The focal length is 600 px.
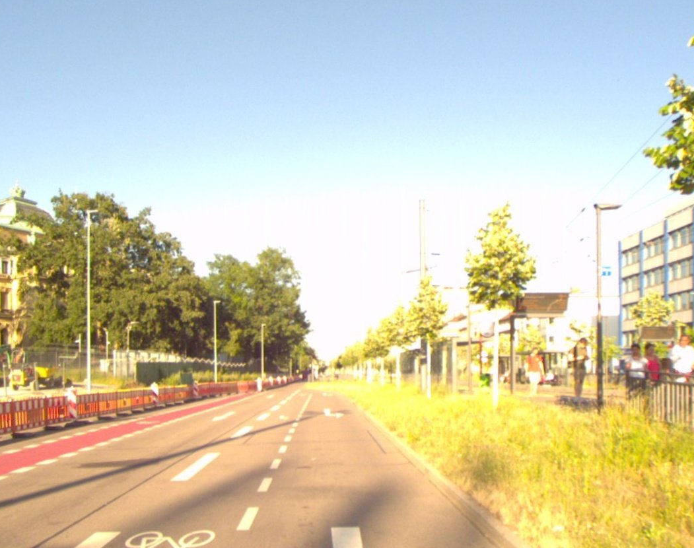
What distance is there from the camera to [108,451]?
13107 millimetres

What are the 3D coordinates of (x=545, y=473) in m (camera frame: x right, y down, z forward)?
(2.66, 2.71, 7.94)

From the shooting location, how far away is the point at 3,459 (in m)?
12.3

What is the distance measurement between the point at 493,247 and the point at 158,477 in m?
10.0

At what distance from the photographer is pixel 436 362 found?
103 ft

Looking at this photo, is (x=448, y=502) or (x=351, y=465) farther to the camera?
(x=351, y=465)

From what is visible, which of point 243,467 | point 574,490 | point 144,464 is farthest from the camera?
point 144,464

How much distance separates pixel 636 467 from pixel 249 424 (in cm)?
1332

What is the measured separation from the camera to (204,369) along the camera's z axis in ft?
205

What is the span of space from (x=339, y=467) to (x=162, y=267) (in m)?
68.2

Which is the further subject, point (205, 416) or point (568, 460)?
point (205, 416)

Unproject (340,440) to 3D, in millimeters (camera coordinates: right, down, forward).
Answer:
(-184, 4034, 14043)

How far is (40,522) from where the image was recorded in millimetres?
6550

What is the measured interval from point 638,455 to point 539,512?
117 inches

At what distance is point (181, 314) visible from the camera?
7402cm

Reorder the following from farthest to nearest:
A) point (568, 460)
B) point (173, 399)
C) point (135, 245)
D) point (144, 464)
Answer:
1. point (135, 245)
2. point (173, 399)
3. point (144, 464)
4. point (568, 460)

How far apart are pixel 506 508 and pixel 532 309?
13.6m

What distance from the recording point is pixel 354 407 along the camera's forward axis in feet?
86.0

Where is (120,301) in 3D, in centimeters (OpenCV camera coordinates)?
(-2843, 366, 7385)

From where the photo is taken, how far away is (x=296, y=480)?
350 inches

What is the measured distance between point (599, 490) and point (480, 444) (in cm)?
419

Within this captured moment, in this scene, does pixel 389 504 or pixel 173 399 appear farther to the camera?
pixel 173 399

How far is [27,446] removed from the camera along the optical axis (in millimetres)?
14572
